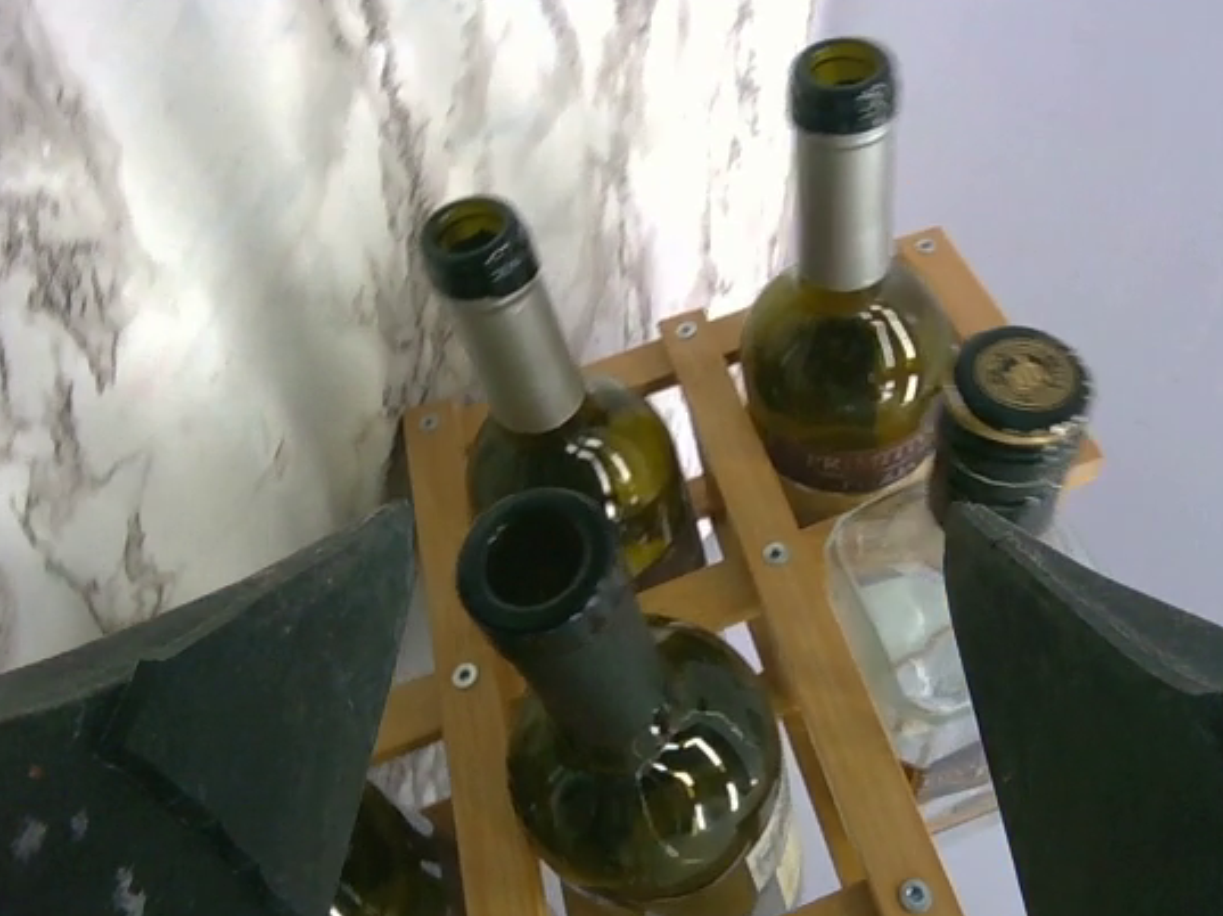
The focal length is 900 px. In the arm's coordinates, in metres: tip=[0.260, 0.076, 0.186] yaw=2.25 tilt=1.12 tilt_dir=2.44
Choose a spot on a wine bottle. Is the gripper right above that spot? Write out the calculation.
Wine bottle: at (647, 780)
Spot straight below the gripper: (31, 290)
Gap right in the image ≈ -0.002 m
Gap up in the image ≈ -0.091 m
Image right, in the arm's axes = (cos(yaw), sin(yaw)) = (cos(2.25), sin(2.25)) = (-0.628, 0.778)
Image up, in the arm's axes = (-sin(yaw), cos(yaw)) = (-0.778, -0.628)
Move = gap right × image right + gap up × image up = -0.002 × (-0.628, 0.778) + (-0.091) × (-0.778, -0.628) = (0.072, 0.056) m
Goal = tip + move = (0.260, 0.076) + (0.072, 0.056) = (0.332, 0.132) m
Distance to move = √(0.072² + 0.056²) = 0.091 m
Lined up (within 0.02 m)? 0.091 ≥ 0.02, so no
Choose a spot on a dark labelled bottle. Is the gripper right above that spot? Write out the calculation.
Dark labelled bottle: at (846, 336)
Spot straight below the gripper: (31, 290)
Gap right in the image ≈ 0.139 m
Gap up in the image ≈ -0.056 m
Image right, in the arm's axes = (cos(yaw), sin(yaw)) = (cos(2.25), sin(2.25)) = (-0.628, 0.778)
Image up, in the arm's axes = (-sin(yaw), cos(yaw)) = (-0.778, -0.628)
Move = gap right × image right + gap up × image up = 0.139 × (-0.628, 0.778) + (-0.056) × (-0.778, -0.628) = (-0.044, 0.143) m
Goal = tip + move = (0.260, 0.076) + (-0.044, 0.143) = (0.216, 0.219) m
Distance to move = √((-0.044)² + 0.143²) = 0.150 m
Lined up (within 0.02 m)? 0.150 ≥ 0.02, so no
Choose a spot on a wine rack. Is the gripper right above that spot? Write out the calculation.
Wine rack: at (896, 903)
Spot straight below the gripper: (31, 290)
Gap right in the image ≈ 0.014 m
Gap up in the image ≈ -0.134 m
Image right, in the arm's axes = (cos(yaw), sin(yaw)) = (cos(2.25), sin(2.25)) = (-0.628, 0.778)
Image up, in the arm's axes = (-sin(yaw), cos(yaw)) = (-0.778, -0.628)
Move = gap right × image right + gap up × image up = 0.014 × (-0.628, 0.778) + (-0.134) × (-0.778, -0.628) = (0.095, 0.095) m
Goal = tip + move = (0.260, 0.076) + (0.095, 0.095) = (0.355, 0.171) m
Distance to move = √(0.095² + 0.095²) = 0.134 m
Lined up (within 0.02 m)? 0.134 ≥ 0.02, so no
